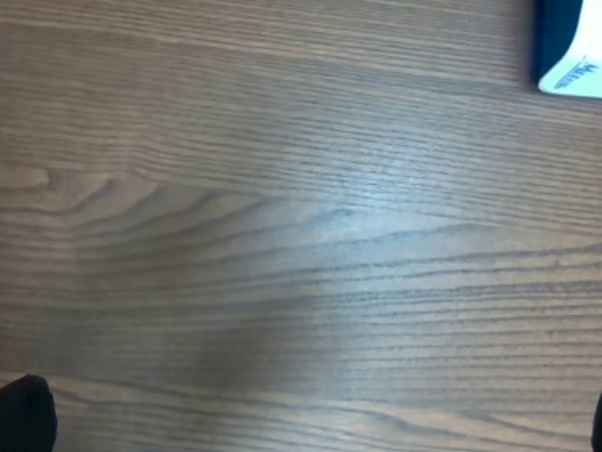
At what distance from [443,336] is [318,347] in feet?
0.263

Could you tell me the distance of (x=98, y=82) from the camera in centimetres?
32.5

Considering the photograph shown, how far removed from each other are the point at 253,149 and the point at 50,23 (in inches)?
5.84

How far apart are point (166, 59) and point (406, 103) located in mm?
155

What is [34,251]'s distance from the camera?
1.045ft

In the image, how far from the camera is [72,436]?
31.6 centimetres

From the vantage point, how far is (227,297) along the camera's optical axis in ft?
1.062

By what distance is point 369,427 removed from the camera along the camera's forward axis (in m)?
0.325

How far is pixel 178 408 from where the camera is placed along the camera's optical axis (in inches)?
12.58

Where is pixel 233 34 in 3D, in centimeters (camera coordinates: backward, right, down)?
(-33.0, -4.3, -12.2)

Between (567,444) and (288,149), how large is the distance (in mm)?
264

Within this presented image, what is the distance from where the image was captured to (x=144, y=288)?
321mm

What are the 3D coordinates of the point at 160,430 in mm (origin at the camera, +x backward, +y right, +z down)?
(-318, -86, 125)

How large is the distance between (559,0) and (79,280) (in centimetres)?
33.8

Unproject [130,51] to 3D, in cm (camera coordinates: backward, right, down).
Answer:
(-32.6, -10.7, -10.9)

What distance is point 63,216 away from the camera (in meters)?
0.320

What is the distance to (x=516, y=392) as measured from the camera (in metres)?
0.331

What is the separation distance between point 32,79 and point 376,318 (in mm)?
260
